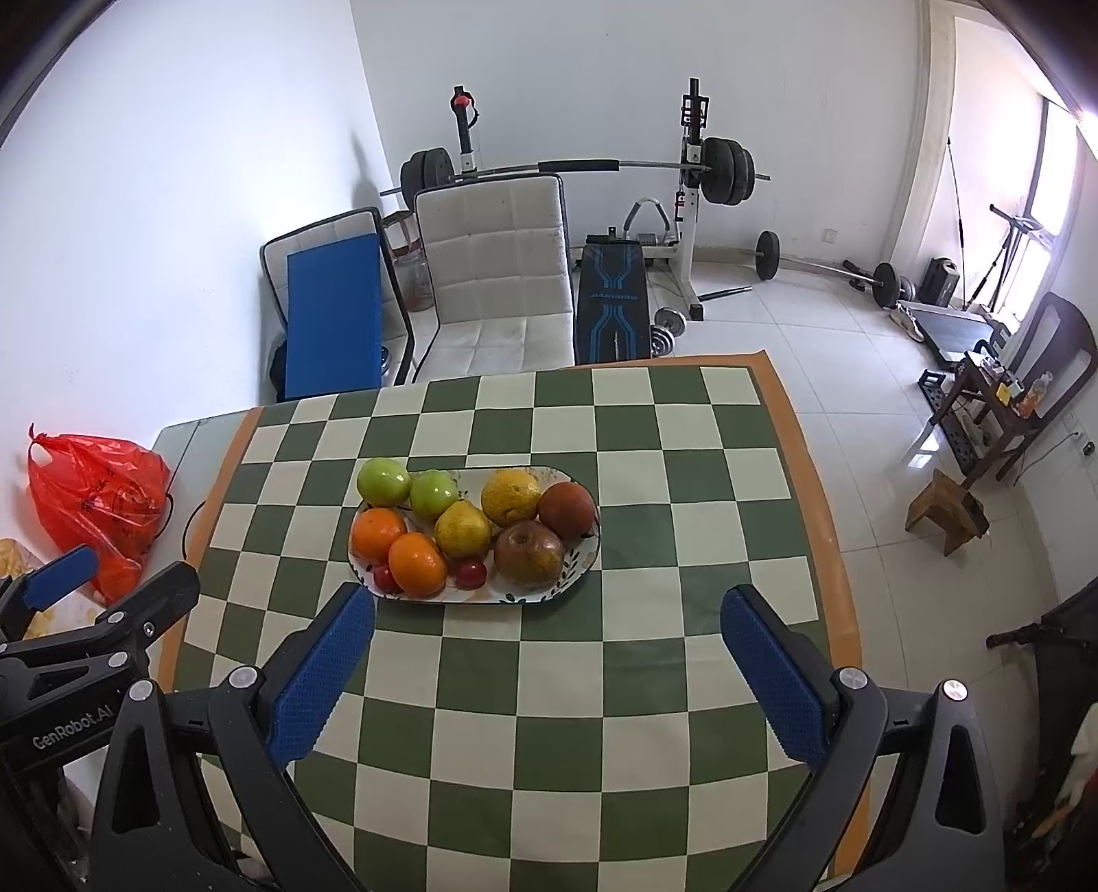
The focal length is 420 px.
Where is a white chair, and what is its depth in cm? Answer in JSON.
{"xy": [495, 268], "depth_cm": 105.1}
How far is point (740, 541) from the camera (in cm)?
41.3
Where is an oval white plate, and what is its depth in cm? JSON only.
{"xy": [580, 562], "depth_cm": 39.8}
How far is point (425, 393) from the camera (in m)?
0.581
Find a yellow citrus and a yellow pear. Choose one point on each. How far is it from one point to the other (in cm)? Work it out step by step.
Yellow citrus: pixel (510, 495), depth ≈ 39.8 cm
Yellow pear: pixel (463, 528), depth ≈ 38.5 cm
Difference in the image plane ≈ 5.2 cm
Depth difference = 39.8 - 38.5 = 1.3 cm
Total distance = √(difference in the image plane² + depth difference²) = √(5.2² + 1.3²) = 5.4 cm
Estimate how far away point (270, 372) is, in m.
1.044
